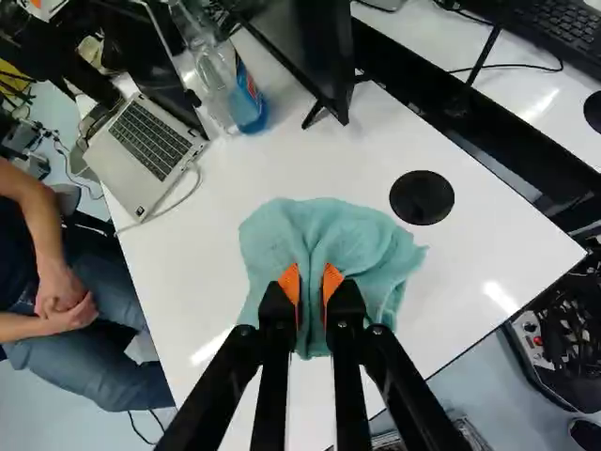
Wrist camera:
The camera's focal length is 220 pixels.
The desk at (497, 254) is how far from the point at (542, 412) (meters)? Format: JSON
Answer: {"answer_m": 0.982}
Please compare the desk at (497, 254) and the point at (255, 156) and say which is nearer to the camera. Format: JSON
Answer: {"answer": "desk at (497, 254)"}
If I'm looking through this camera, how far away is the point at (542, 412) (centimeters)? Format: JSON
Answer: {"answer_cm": 76.3}
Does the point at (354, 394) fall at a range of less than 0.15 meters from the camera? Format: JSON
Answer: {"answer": true}
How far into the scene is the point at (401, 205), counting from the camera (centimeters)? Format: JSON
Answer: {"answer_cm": 33.7}
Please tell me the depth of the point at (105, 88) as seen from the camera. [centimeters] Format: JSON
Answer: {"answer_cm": 59.8}
